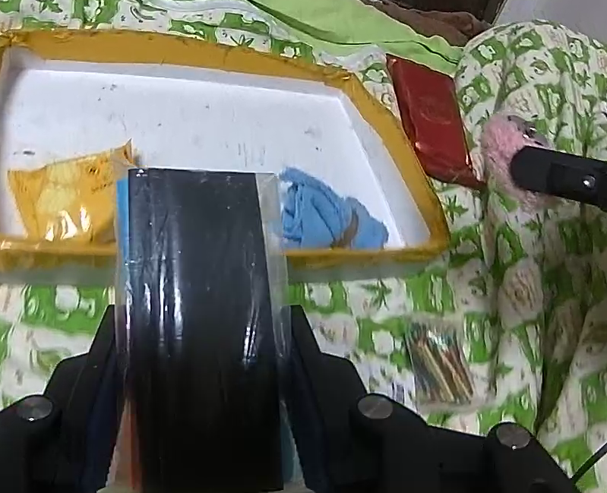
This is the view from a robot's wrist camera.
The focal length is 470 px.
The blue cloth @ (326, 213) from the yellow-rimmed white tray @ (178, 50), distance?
0.172 metres
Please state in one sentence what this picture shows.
The picture shows a black gripper holding a dark, flat pack in clear plastic in front of a white tray with a yellow rim, on a green and white patterned fabric.
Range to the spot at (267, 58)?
0.355 metres
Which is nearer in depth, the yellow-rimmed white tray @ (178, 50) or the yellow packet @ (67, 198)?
The yellow packet
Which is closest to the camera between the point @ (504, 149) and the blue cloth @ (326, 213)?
The point @ (504, 149)
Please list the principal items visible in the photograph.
Dark pack, tray, yellow packet, blue cloth, red packet, fuzzy pink object, clear packet of slender items, patterned fabric, gripper.
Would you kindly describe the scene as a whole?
A gripper holds a dark pack in clear plastic above a surface covered with green and white patterned fabric. Behind it, a white tray with a yellow rim contains a yellow packet and a bundled blue cloth. A red packet, a fuzzy pink object and a clear packet of slender, multicoloured items lie to the right of the tray.
